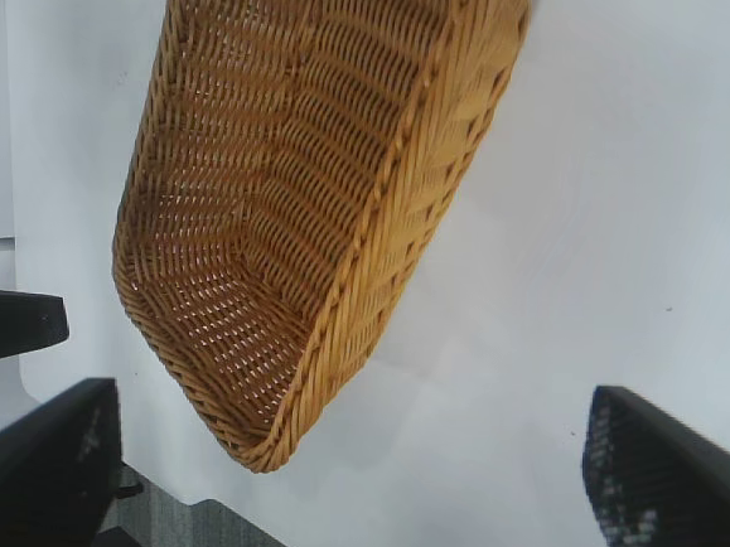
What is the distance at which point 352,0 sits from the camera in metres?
0.35

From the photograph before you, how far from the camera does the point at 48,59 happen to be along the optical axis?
59.6 centimetres

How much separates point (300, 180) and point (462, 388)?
0.513ft

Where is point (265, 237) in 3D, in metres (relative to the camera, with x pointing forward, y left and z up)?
(0.416, 0.064, 0.023)

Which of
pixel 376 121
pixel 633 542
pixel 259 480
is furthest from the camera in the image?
pixel 259 480

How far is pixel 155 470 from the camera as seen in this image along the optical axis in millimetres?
541

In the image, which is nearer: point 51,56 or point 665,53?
point 665,53

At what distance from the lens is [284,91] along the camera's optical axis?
0.39 m

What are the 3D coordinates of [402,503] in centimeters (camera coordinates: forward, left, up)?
(36.6, -2.1, -12.8)

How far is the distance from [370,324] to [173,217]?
0.16 metres

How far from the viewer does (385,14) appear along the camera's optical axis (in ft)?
1.11

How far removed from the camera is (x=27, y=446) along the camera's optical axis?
9.1cm

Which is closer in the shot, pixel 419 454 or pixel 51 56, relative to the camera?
pixel 419 454

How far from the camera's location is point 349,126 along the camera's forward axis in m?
0.36

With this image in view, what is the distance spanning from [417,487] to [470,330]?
96mm

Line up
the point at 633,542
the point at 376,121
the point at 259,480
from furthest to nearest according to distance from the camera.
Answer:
the point at 259,480
the point at 376,121
the point at 633,542

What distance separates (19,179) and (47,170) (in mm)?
63

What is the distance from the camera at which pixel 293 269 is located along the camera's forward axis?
0.40 metres

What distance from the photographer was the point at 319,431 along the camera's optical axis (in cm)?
40.3

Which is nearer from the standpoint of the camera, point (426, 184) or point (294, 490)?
point (426, 184)

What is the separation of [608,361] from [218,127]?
25.3cm

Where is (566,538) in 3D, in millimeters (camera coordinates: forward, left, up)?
(306, -93, -123)
